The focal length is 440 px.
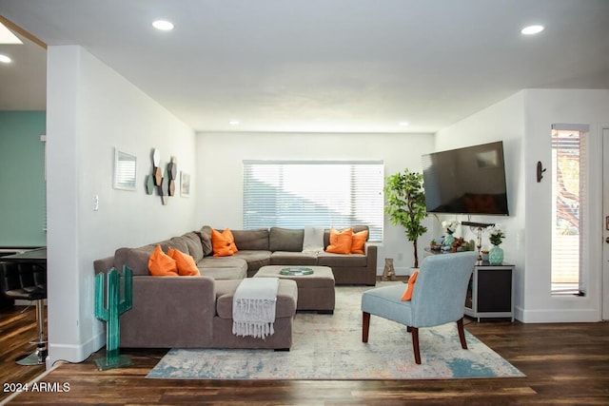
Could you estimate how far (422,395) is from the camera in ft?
9.65

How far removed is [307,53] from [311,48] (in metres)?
0.12

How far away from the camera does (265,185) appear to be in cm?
779

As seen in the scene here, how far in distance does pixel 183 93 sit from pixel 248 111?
3.72 ft

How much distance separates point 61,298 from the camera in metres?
3.52

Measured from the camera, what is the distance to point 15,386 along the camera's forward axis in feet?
10.1

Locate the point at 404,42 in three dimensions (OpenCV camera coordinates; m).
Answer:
(0.77, -1.23, 3.38)

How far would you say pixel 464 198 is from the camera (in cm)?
554

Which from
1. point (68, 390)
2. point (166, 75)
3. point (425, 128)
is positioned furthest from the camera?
point (425, 128)

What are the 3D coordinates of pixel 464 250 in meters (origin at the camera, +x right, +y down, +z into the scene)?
(1.96, 0.58, 5.38)

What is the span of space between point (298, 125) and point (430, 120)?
1.99 metres

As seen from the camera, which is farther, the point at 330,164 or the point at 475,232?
the point at 330,164

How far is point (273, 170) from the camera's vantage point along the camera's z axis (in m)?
7.79

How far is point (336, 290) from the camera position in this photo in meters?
6.46

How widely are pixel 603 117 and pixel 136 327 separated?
5222mm

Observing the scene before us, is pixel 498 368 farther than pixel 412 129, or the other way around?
pixel 412 129

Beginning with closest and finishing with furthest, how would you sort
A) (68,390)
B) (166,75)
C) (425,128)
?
1. (68,390)
2. (166,75)
3. (425,128)

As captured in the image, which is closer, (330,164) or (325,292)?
(325,292)

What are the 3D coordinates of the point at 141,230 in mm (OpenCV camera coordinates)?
(-1802, 305, 4875)

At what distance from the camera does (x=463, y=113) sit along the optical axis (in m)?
6.02

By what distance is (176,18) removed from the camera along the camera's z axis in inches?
116

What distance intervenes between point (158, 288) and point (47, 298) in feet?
2.89

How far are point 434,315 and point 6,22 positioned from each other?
380 centimetres
